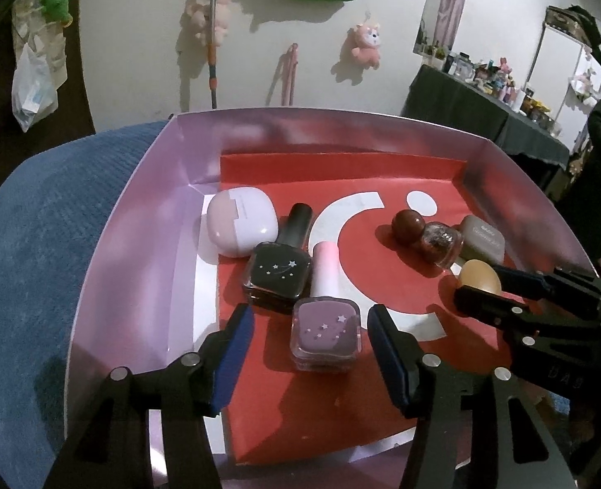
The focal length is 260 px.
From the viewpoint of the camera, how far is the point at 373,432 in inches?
3.90

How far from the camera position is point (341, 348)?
11.2 centimetres

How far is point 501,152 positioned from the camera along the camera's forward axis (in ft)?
0.648

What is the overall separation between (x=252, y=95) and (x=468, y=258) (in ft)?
4.162

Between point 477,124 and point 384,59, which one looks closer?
point 477,124

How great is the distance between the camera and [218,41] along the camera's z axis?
0.769 m

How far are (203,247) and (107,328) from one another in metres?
0.098

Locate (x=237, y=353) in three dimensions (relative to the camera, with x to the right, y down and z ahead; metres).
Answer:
(-0.024, 0.041, 0.089)

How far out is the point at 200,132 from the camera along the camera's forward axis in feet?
0.567

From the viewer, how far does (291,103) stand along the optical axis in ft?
3.899

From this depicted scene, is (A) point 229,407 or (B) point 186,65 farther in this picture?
(B) point 186,65

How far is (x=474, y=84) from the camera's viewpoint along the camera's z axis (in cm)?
100.5

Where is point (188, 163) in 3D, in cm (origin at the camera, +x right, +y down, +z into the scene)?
(-9.2, -6.6, 18.9)

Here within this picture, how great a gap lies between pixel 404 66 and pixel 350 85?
0.367 m

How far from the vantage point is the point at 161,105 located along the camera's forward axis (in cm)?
101.0

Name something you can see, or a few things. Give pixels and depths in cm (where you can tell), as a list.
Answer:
- mauve nail polish bottle (325, 337): 11.5 cm
- lilac case (241, 227): 15.2 cm
- round tan compact (478, 277): 15.0 cm
- black nail polish bottle (278, 270): 13.8 cm
- shallow pink box (117, 245): 9.1 cm
- blue textured cushion (34, 237)

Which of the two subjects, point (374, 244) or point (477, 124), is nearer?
point (374, 244)

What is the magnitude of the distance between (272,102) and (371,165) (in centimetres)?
117.9
